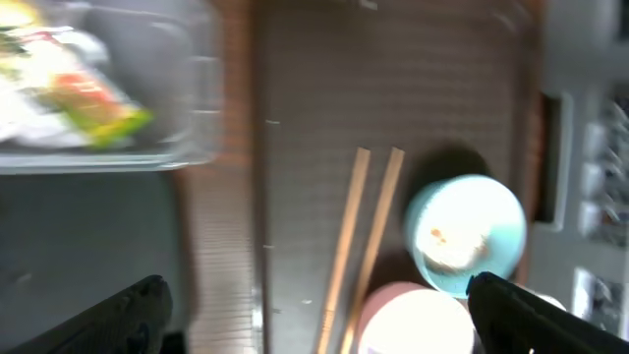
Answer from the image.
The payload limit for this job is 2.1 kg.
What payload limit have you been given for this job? The payload limit is 2.1 kg.
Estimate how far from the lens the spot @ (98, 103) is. 239 mm
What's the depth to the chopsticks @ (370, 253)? 336 mm
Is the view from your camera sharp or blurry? The view is blurry, with the objects looking soft and out of focus.
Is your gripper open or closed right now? It is open.
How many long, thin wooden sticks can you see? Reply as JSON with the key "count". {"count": 2}
